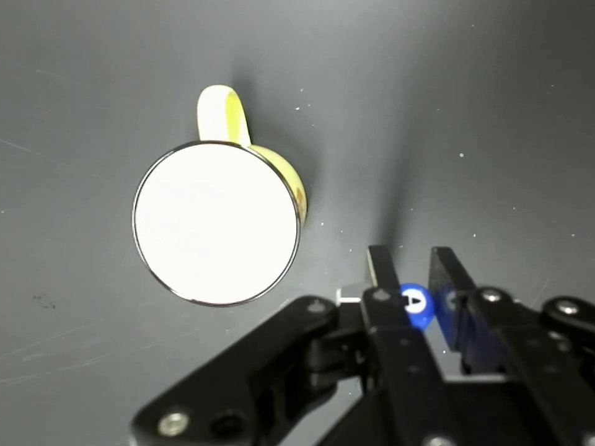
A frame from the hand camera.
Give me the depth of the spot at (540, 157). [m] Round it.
Roughly 0.31 metres.
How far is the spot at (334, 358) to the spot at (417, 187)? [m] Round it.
Close to 0.23 metres.
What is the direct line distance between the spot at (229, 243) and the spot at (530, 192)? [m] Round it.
It comes to 0.22 metres.
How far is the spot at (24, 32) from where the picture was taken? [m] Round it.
0.34 metres from the camera.
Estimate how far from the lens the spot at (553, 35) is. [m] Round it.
Somewhere near 0.29 metres.
